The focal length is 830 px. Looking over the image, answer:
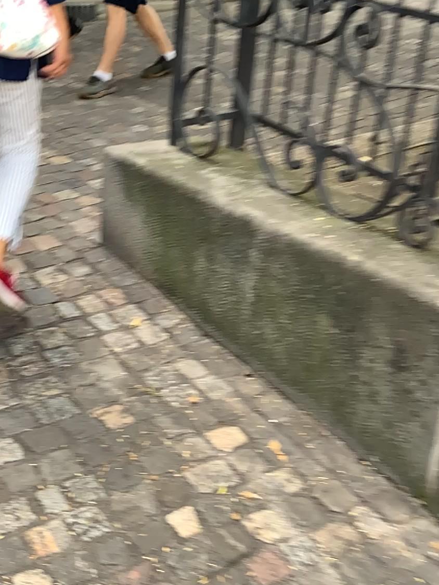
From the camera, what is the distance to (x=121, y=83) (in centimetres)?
491

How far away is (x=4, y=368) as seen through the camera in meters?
2.41

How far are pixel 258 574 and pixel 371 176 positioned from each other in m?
1.29

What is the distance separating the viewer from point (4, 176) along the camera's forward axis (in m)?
2.59

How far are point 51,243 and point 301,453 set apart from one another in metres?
1.36

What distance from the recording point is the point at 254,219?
240 centimetres

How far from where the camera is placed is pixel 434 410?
2.04 meters

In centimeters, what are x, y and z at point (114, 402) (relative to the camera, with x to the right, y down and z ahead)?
(-30, 31, 234)

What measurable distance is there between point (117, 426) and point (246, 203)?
2.51ft

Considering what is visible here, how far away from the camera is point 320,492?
2123 mm

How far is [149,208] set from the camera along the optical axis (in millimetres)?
2878

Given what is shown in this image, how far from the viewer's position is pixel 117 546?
187 centimetres

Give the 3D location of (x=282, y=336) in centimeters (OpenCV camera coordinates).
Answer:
(18, 13, 243)

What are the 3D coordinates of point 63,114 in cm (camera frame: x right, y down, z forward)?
(-84, -96, 443)

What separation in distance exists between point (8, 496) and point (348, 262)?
3.33 ft

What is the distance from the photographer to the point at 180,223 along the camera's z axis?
108 inches
